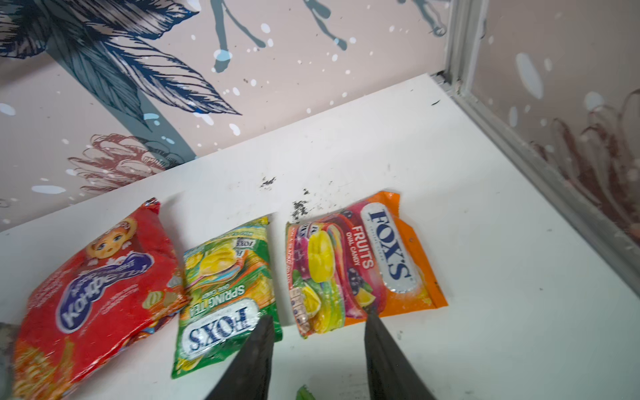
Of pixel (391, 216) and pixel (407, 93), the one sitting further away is pixel (407, 93).
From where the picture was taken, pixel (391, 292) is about 21.8 cm away.
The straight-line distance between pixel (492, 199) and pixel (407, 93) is 24.2 cm.
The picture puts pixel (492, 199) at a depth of 26.3 cm.
